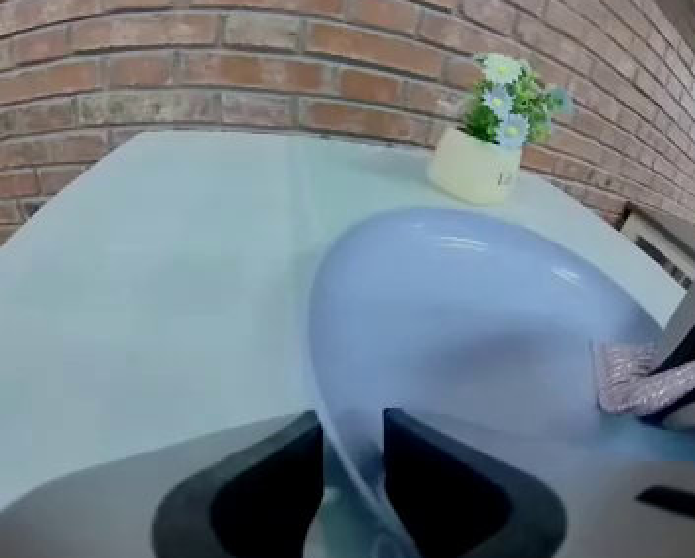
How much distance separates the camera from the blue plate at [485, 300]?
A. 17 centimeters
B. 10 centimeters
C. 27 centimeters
A

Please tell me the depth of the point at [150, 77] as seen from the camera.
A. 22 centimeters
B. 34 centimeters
B

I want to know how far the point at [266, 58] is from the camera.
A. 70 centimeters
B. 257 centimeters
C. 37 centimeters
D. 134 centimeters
C

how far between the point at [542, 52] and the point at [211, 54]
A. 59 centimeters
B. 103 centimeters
A

